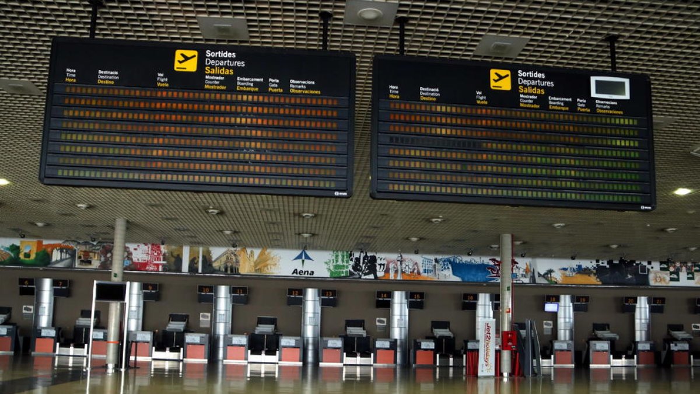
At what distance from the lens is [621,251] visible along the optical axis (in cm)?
2117

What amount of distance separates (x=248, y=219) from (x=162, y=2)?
11.0m

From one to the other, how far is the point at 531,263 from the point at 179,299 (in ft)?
38.6

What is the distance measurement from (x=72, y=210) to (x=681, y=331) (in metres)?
20.6

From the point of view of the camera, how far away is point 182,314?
888 inches

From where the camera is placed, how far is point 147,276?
22438mm

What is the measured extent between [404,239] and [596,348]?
8.77m

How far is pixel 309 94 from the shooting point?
5.24 meters

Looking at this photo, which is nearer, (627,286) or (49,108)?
(49,108)

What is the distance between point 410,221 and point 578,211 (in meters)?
3.77

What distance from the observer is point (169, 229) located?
18.3 m

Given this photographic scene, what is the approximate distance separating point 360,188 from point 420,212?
7.60ft

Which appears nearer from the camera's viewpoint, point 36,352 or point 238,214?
point 238,214

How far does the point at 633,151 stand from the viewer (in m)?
5.52

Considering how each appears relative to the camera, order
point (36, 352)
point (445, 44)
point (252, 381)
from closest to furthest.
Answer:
point (445, 44)
point (252, 381)
point (36, 352)

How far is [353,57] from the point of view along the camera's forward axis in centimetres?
518

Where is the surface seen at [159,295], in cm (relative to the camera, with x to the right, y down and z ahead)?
(-619, 320, 2259)

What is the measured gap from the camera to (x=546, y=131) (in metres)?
5.45

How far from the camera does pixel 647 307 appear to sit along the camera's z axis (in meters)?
24.5

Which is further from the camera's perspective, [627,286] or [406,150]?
[627,286]

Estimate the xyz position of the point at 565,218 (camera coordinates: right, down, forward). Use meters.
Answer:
(4.64, 0.45, 14.95)

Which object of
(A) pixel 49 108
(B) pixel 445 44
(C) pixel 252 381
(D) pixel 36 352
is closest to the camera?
(A) pixel 49 108

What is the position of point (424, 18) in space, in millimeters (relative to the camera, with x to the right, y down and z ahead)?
(589, -1413, 5500)
